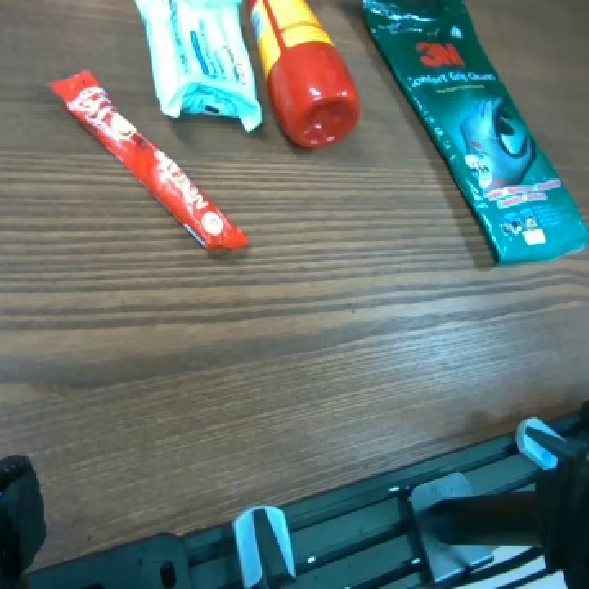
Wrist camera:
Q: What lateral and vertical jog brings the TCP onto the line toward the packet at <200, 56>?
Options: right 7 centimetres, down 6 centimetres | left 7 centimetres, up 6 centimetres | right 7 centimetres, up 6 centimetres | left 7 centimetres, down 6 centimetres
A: left 7 centimetres, up 6 centimetres
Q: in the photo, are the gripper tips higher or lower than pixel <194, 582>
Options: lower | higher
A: higher
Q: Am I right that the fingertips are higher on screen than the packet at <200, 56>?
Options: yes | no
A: no
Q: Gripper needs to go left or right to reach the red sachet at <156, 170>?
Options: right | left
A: left
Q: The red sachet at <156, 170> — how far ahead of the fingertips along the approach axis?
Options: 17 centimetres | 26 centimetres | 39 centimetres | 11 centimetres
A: 26 centimetres
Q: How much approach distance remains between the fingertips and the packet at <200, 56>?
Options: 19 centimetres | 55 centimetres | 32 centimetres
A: 32 centimetres
